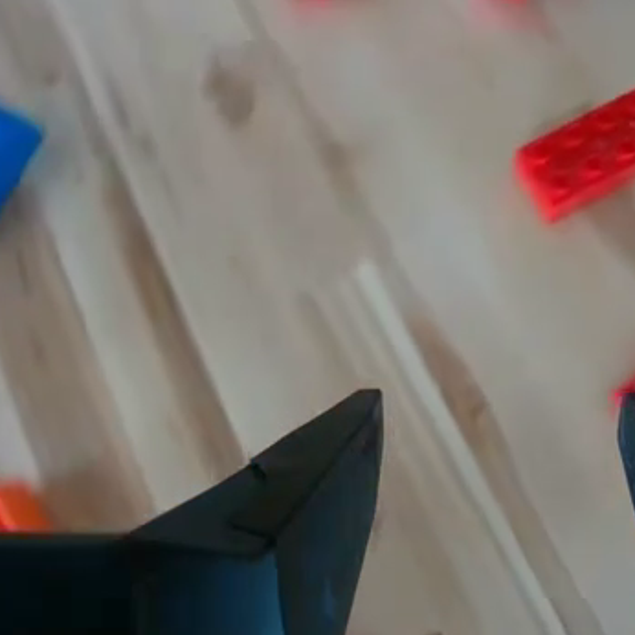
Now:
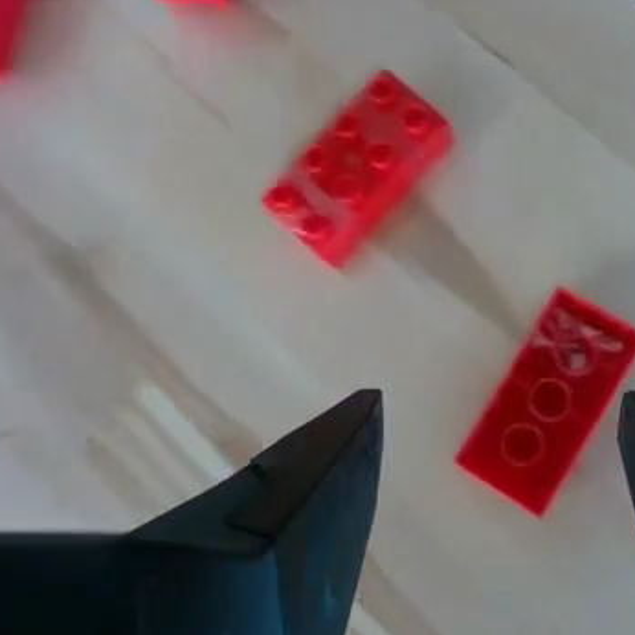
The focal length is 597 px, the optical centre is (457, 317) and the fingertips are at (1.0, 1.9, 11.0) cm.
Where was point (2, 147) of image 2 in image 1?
[306, 48]
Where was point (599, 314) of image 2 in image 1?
out of view
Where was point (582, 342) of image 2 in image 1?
out of view
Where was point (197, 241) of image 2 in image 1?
[444, 170]
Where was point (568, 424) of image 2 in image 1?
out of view
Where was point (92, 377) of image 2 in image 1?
[323, 244]
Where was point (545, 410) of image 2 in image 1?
out of view
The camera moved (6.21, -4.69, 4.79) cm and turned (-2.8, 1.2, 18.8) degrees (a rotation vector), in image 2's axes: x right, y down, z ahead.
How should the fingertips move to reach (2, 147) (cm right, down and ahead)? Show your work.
Same point in image 1: (306, 48)
Lens distortion: small
Corrected for the turn = (306, 48) rotated by (2.8, -1.2, -18.8) degrees = (204, 78)
Parallax in x = 204 - 2 = 202 px
Pixels from centre = 204 - 457 = -253 px
Depth = (focal length * move right - pixels from centre * move ahead) / parallax = (597 * 6.21 - (-253) * 4.79) / 202 = (3707.37 - (-1211.87)) / 202 = 4919.24 / 202 = 24.4 cm
Right of the camera ~ -18.9 cm
Down from the camera ~ -7.0 cm
From the fingertips = (right, down, depth) - fingertips = (-18.9, -7.0, 24.4) - (1.0, 1.9, 11.0) = (-19.9, -8.9, 13.4) cm
Between the fingers? no
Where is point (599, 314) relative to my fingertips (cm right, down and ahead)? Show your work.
Same point in image 1: out of view, so can't triangulate
Depth by eye ~ 18.3 cm
Right of the camera = (x - centre x) * depth / focal length = (599 - 457) * 18.3 / 597 = 4.4 cm
Down from the camera = (y - centre y) * depth / focal length = (314 - 317) * 18.3 / 597 = -0.1 cm
From the fingertips = (right, down, depth) - fingertips = (4.4, -0.1, 18.3) - (1.0, 1.9, 11.0) = (3.4, -2.0, 7.3) cm
Between the fingers? no
